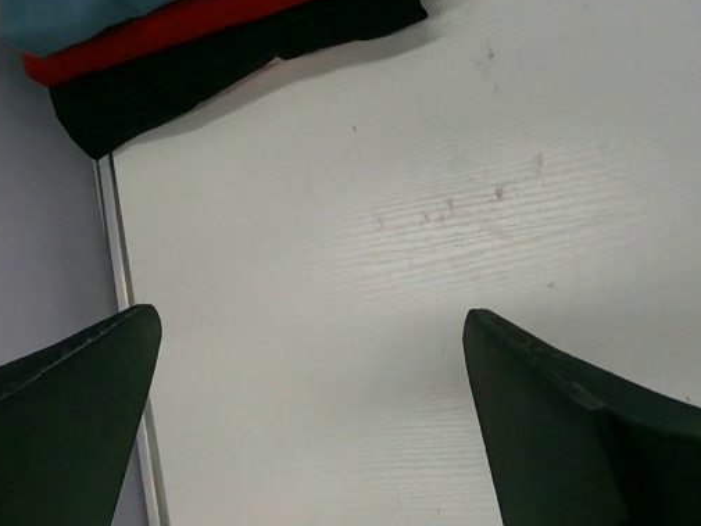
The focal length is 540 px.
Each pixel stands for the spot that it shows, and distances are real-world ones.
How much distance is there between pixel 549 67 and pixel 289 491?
320 millimetres

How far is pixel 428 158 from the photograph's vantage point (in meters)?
0.345

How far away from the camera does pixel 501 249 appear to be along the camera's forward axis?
33.1 cm

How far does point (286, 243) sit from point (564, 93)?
7.78 inches

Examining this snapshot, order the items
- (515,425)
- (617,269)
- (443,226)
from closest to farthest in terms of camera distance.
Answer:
(515,425)
(617,269)
(443,226)

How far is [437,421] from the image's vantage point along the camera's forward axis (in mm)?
341

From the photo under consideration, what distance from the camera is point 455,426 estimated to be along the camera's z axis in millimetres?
338

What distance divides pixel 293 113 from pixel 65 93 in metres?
0.165

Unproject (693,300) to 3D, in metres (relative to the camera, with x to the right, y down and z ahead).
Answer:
(0.187, 0.020, 0.301)

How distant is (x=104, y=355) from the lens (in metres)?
0.115

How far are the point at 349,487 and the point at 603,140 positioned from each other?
0.874 feet

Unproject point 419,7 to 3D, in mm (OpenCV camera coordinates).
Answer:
(40, -148, 313)

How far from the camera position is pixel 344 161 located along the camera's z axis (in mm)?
362

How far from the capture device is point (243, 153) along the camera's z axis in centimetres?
38.4

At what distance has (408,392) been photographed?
0.347 meters

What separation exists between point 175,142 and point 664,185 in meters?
0.324

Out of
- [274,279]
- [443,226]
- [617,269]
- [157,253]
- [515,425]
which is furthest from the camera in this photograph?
[157,253]

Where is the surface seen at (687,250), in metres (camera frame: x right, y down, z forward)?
(0.185, -0.007, 0.302)

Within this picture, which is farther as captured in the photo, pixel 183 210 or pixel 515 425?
pixel 183 210

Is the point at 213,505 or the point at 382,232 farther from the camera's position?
the point at 213,505

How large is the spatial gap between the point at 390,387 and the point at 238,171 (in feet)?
0.603

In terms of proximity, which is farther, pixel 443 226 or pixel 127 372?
pixel 443 226

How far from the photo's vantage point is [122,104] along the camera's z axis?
36.7 cm
